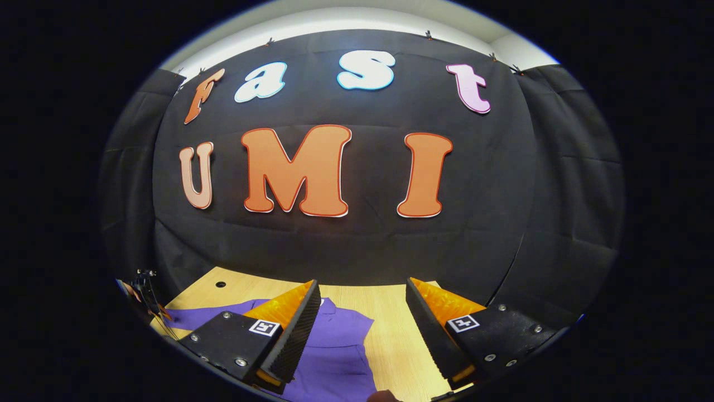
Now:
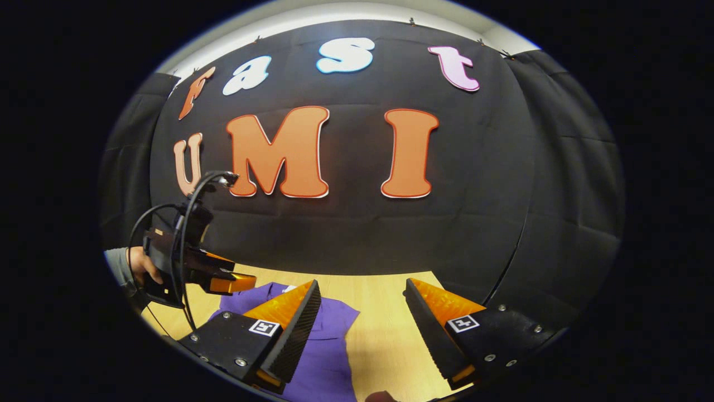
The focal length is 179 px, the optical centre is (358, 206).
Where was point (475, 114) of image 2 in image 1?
[485, 137]
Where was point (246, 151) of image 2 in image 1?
[263, 167]
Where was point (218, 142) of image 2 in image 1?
[231, 153]
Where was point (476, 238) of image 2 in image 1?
[478, 251]
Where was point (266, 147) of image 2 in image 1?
[285, 165]
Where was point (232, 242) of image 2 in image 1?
[244, 254]
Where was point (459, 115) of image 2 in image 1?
[470, 138]
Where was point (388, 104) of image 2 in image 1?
[407, 127]
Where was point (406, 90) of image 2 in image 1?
[424, 113]
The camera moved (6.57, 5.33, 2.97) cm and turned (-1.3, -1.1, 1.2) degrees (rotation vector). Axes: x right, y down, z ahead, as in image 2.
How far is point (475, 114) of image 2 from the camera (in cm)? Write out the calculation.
Match in image 1: (485, 137)
Lens distortion: too large to triangulate
Estimated depth ≈ 45.3 cm
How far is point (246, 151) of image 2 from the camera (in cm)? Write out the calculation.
Match in image 1: (263, 167)
Lens distortion: too large to triangulate
Estimated depth ≈ 46.6 cm
